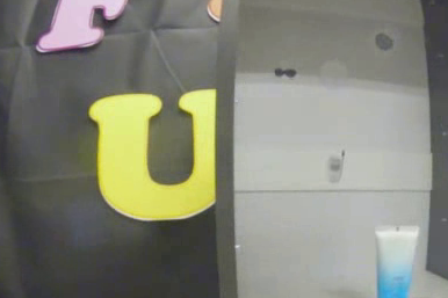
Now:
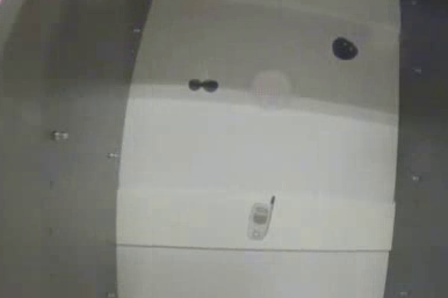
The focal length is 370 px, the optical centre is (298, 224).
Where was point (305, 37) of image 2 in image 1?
[354, 34]
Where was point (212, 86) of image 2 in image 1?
[292, 73]
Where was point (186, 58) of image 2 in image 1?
[268, 53]
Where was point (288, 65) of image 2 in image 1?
[344, 56]
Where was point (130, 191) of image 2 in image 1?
[240, 152]
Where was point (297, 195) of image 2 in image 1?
[361, 151]
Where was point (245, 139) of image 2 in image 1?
[320, 112]
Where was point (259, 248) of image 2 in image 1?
[336, 189]
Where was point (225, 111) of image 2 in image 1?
[302, 91]
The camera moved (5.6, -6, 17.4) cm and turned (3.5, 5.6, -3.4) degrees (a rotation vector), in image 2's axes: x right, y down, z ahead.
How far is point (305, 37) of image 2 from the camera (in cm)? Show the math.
Same point in image 1: (354, 34)
Lens distortion: too large to triangulate
Depth ≈ 47.0 cm
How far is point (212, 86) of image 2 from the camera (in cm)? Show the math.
Same point in image 1: (292, 73)
Lens distortion: too large to triangulate
Depth ≈ 43.9 cm
